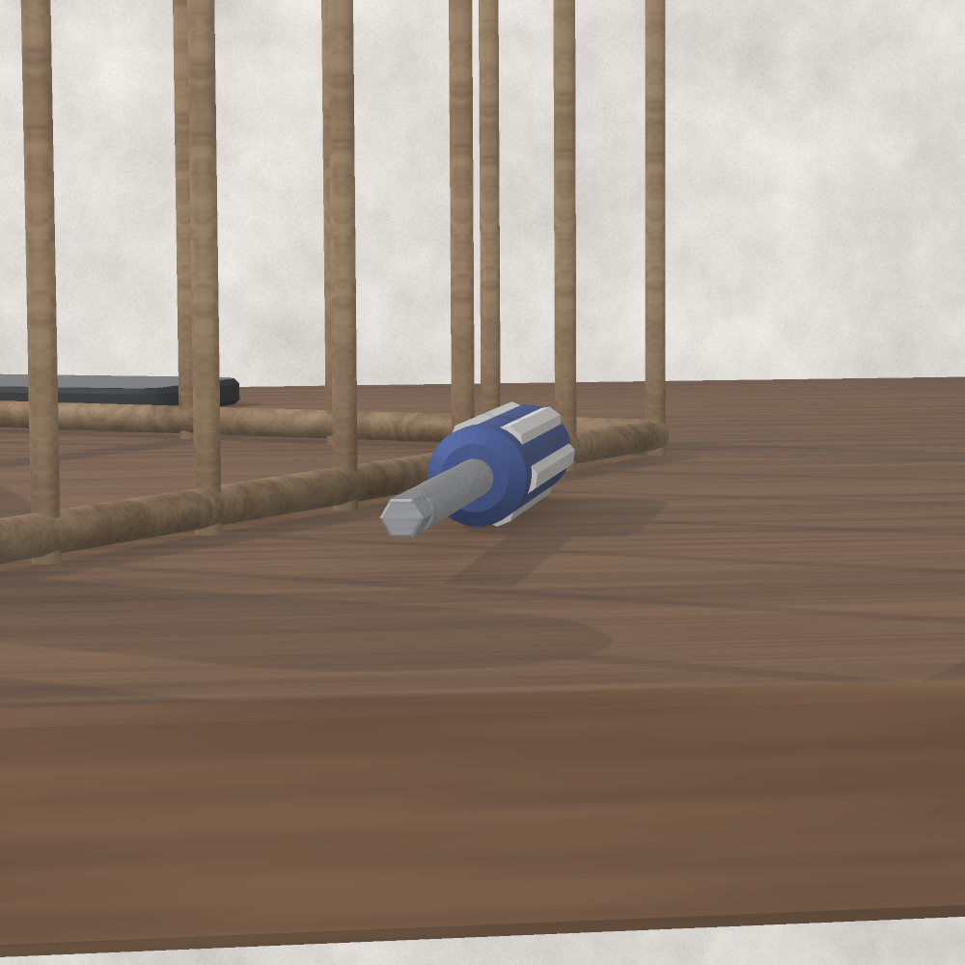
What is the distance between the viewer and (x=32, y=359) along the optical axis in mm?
490

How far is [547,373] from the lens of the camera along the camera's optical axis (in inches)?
47.82

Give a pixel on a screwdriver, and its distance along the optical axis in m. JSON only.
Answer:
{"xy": [486, 471], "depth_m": 0.533}

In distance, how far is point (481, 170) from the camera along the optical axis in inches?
28.74

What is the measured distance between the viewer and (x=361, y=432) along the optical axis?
75.1 cm

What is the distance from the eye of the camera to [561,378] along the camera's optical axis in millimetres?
668

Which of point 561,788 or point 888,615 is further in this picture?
point 888,615

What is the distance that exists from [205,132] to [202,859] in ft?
0.695

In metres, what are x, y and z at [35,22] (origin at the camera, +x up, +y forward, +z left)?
(0.076, 0.484, 0.074)

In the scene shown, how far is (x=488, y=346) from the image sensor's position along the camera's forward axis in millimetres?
733

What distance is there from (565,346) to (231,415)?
5.25 inches

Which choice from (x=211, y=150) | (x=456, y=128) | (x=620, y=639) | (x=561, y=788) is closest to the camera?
(x=561, y=788)

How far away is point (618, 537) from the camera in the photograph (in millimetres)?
528

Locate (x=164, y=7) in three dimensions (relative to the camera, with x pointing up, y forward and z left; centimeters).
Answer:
(19.2, 117.8, 12.8)

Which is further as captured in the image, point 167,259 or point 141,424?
point 167,259

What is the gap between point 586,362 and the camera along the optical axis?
1217 millimetres

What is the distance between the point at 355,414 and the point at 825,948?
0.728 m

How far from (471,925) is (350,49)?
26.1 centimetres
